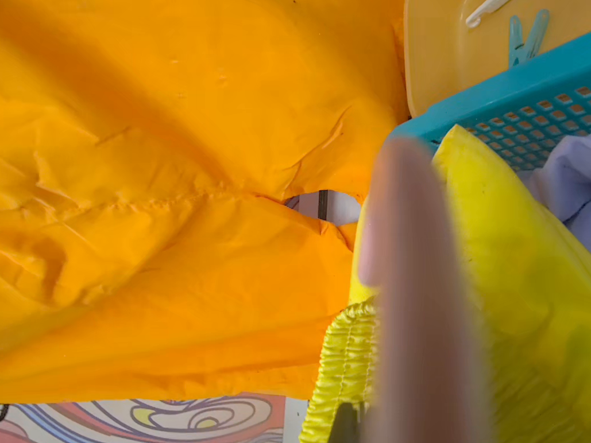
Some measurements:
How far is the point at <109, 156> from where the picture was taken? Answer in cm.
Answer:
~29.7 cm
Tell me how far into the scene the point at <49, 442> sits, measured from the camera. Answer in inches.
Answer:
~24.9 in
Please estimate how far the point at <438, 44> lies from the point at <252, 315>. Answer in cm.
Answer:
~34.8 cm
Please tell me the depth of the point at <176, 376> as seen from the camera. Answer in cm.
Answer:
~48.1 cm
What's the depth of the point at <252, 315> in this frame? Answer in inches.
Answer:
~19.0 in
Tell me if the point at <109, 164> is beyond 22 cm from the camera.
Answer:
Yes
